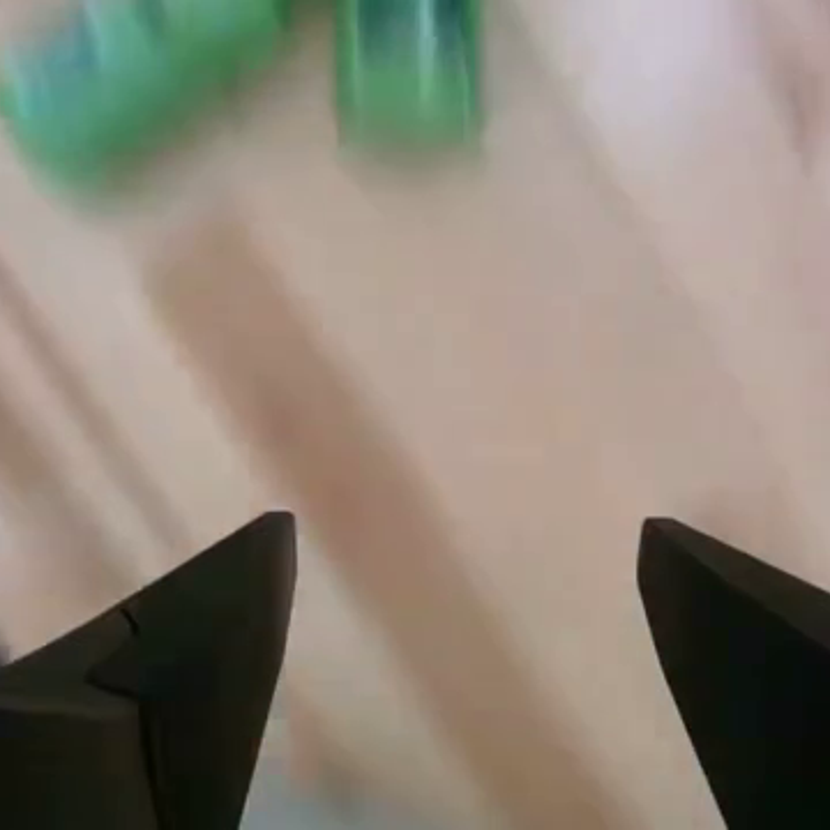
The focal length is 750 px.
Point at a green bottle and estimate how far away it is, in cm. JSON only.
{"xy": [409, 104], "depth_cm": 19.8}
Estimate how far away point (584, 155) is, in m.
0.201
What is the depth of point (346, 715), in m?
0.256
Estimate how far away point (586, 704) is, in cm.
24.1
